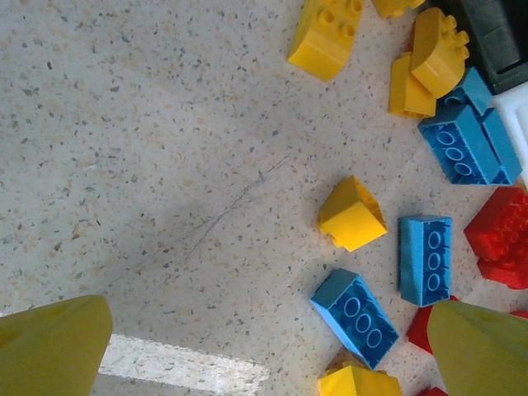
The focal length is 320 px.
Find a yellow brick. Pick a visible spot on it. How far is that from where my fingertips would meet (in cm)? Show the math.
Where the fingertips would meet: pixel (268, 315), depth ≈ 9.3 cm
Yellow brick: pixel (440, 53), depth ≈ 20.8 cm
Forward = object depth - fingertip depth = 20.8 - 9.3 = 11.5 cm
Right of the fingertips ≈ 11.5 cm
Down from the fingertips ≈ -12.9 cm
Straight-line distance = √(forward² + right² + down²) = √(11.5² + 11.5² + (-12.9)²) = 20.8 cm
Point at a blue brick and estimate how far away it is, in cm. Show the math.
Position in the image: (343, 300)
Edge pixels: (327, 278), (385, 353)
Apparent size = √((385 - 327)² + (353 - 278)²) = 95 px
Actual size ≈ 6.7 cm
Distance from the camera = focal length · actual size / apparent size = 320 · 6.7 / 95 = 22.6 cm
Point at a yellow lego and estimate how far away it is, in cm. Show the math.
Position in the image: (327, 28)
Edge pixels: (297, 26), (353, 43)
Apparent size = √((353 - 297)² + (43 - 26)²) = 59 px
Actual size ≈ 3.5 cm
Distance from the camera = focal length · actual size / apparent size = 320 · 3.5 / 59 = 19.0 cm
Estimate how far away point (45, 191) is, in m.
0.15
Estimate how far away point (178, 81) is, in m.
0.17
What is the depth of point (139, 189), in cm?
16.8
